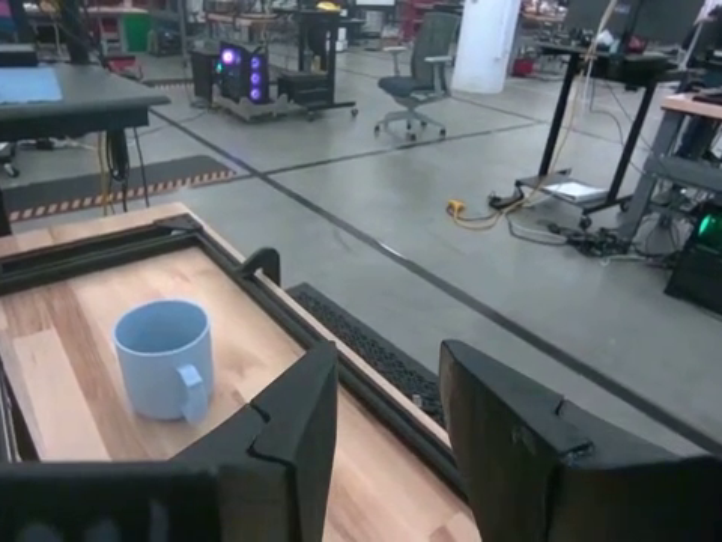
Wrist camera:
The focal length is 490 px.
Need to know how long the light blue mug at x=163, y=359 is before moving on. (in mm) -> Around 114 millimeters.
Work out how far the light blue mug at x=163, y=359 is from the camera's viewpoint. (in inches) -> Around 16.3 inches.
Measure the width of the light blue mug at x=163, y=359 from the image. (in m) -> Around 0.079 meters.
